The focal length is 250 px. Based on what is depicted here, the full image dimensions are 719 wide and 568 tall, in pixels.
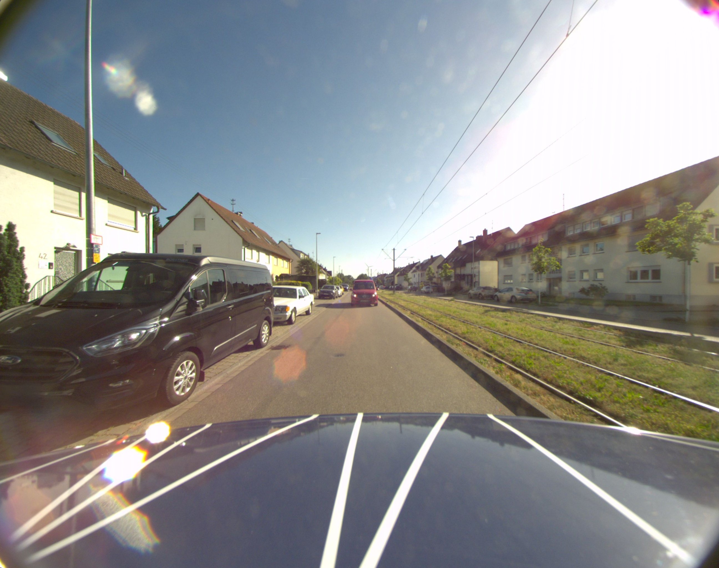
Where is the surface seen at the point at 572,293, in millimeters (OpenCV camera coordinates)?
(23042, 773, 27526)

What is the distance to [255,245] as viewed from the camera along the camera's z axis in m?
27.4

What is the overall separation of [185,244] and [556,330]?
30.7 metres

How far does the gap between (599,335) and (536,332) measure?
1.83m

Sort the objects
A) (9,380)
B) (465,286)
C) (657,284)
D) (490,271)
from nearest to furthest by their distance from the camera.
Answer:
(9,380) < (657,284) < (490,271) < (465,286)

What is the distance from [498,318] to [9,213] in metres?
19.6

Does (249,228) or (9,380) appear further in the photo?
(249,228)

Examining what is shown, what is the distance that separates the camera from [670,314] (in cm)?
1440

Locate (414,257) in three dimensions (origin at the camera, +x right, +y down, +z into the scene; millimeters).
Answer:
(8220, -4544, 38819)

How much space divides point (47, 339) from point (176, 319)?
1055mm

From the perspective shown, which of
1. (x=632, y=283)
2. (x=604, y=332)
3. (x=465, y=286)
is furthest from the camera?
(x=465, y=286)

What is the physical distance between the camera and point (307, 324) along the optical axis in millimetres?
10684

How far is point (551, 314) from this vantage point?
562 inches

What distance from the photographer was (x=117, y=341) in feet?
8.80

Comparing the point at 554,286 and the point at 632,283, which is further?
the point at 554,286

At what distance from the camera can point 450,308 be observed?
17.1m

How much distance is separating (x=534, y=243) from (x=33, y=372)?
136ft

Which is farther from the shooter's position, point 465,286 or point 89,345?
point 465,286

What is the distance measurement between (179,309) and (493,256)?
172 ft

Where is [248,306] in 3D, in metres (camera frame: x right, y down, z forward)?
(-2.29, 0.40, 5.13)

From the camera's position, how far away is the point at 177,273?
12.3 feet

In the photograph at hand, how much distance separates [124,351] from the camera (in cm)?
274

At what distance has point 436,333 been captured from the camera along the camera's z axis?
27.7 feet
